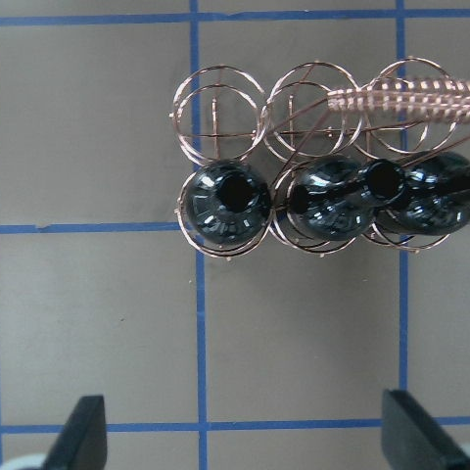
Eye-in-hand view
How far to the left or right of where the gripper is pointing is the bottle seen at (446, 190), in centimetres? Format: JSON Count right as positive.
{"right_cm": 16}

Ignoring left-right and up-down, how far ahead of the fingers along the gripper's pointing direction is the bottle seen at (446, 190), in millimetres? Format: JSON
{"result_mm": 179}

